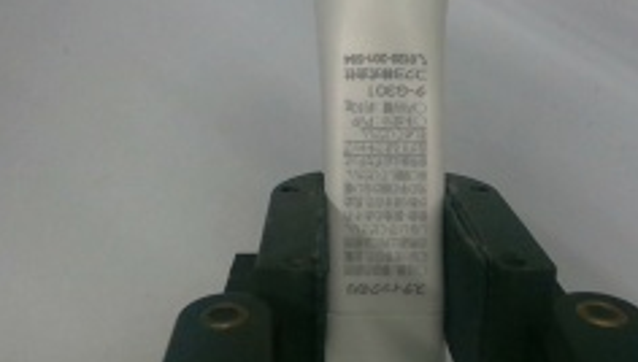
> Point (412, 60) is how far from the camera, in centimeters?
8.0 centimeters.
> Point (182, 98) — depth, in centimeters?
17.6 centimeters.
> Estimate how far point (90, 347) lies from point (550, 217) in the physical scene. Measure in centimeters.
12.3 centimeters.
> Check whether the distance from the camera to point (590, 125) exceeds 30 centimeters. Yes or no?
No.
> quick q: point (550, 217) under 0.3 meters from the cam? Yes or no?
Yes.
